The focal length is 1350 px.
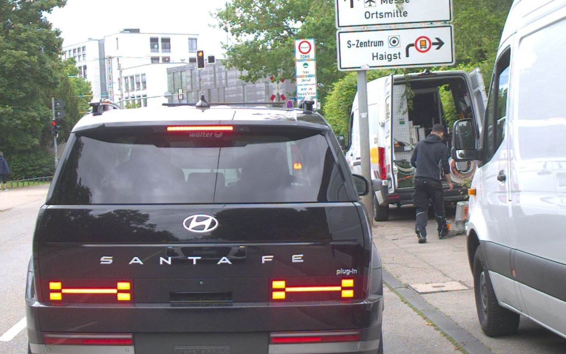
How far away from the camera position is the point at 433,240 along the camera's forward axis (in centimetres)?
1892

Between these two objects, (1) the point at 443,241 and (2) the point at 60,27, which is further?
(2) the point at 60,27

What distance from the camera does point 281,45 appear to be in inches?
2438

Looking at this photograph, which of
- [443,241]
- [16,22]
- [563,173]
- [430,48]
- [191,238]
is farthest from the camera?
[16,22]

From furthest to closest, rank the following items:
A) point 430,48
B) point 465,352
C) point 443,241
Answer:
point 430,48 > point 443,241 > point 465,352

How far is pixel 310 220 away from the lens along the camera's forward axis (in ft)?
21.2

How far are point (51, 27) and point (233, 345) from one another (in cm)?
5438

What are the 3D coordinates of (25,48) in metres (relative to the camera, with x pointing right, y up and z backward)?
(-11.18, 5.54, -58.54)

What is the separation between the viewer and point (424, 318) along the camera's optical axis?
11.8m

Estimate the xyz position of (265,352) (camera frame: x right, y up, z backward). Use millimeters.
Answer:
(-83, -812, -6323)

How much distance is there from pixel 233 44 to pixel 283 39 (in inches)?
143

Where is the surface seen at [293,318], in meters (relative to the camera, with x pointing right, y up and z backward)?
(0.05, -0.67, -6.46)

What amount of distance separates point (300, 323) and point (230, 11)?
57161mm

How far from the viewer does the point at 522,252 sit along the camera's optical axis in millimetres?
8898

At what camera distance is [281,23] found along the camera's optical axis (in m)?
64.0

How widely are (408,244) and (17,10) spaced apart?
1667 inches

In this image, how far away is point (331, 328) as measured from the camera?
645cm

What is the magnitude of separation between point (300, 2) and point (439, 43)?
149ft

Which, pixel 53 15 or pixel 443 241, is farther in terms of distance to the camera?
pixel 53 15

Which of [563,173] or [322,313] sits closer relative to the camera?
[322,313]

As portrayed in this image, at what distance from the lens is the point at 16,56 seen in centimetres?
5798

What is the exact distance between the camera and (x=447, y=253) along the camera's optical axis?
1764cm

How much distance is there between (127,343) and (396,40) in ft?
57.0
